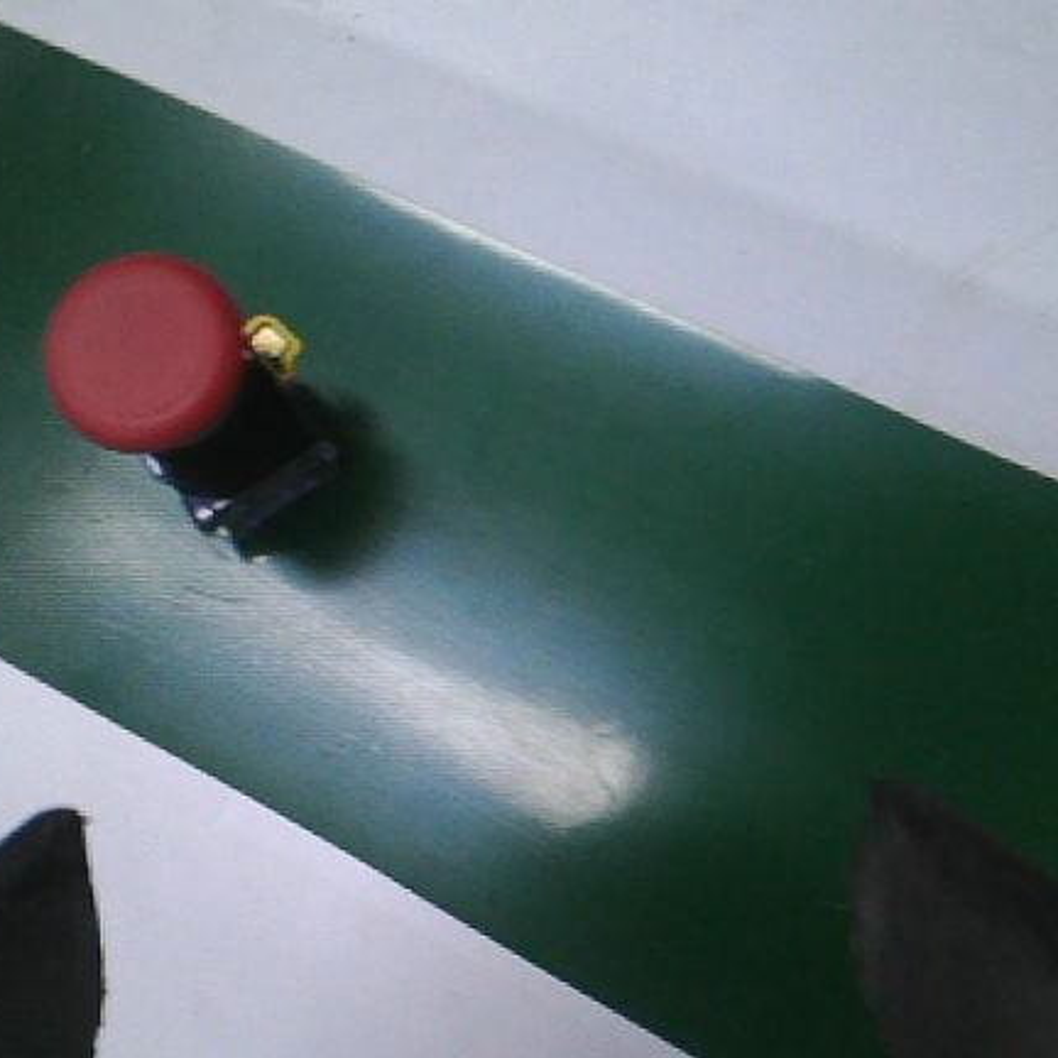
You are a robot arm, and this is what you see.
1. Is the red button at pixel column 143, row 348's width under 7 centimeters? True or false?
true
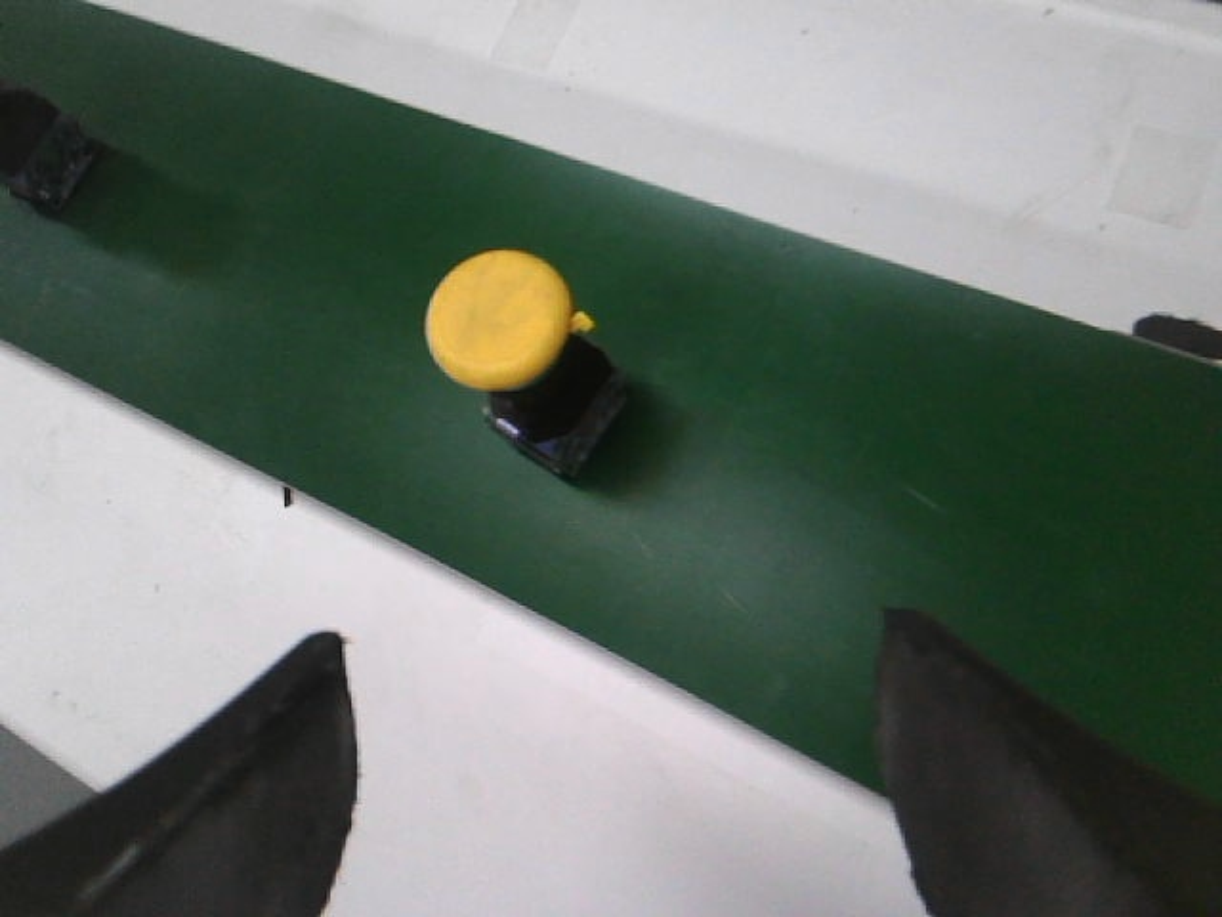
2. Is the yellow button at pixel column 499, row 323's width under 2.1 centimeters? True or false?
false
